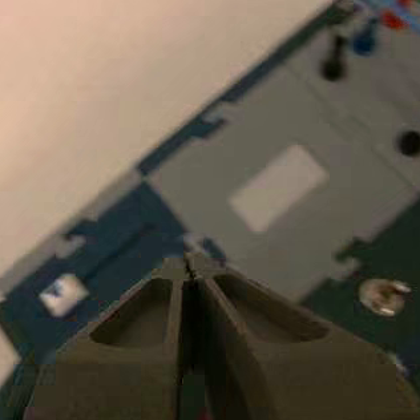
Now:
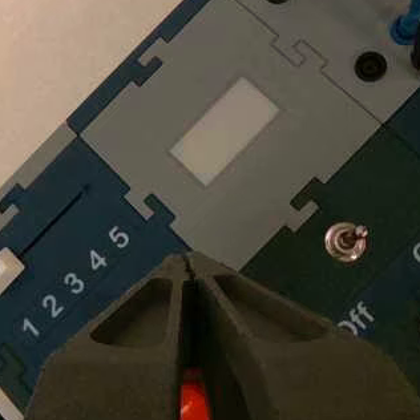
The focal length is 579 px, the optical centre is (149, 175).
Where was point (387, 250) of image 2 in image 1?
[419, 308]
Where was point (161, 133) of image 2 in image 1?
[221, 184]
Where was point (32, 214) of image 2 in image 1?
[97, 245]
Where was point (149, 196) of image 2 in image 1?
[205, 239]
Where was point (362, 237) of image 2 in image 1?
[398, 294]
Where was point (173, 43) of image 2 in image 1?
[237, 106]
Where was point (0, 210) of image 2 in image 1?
[67, 239]
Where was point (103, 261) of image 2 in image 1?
hidden
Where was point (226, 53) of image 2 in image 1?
[284, 120]
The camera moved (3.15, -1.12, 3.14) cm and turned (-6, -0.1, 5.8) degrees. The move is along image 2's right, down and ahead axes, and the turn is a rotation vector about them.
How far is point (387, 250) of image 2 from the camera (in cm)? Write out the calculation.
Same point in image 1: (419, 308)
Lens distortion: small
Corrected for the turn = (419, 308) rotated by (6, 0.1, -5.8) degrees = (425, 218)
Parallax in x = 425 - 387 = 38 px
Pixels from centre = 425 - 149 = 276 px
Depth = (focal length × move right - pixels from centre × move ahead) / parallax = (579 × 3.15 - 276 × 3.14) / 38 = (1823.85 - 866.64) / 38 = 957.21 / 38 = 25.2 cm
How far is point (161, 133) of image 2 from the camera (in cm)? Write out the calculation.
Same point in image 1: (221, 184)
Lens distortion: small
Corrected for the turn = (221, 184) rotated by (6, 0.1, -5.8) degrees = (220, 116)
Parallax in x = 220 - 161 = 59 px
Pixels from centre = 220 - 149 = 71 px
Depth = (focal length × move right - pixels from centre × move ahead) / parallax = (579 × 3.15 - 71 × 3.14) / 59 = (1823.85 - 222.94) / 59 = 1600.91 / 59 = 27.1 cm
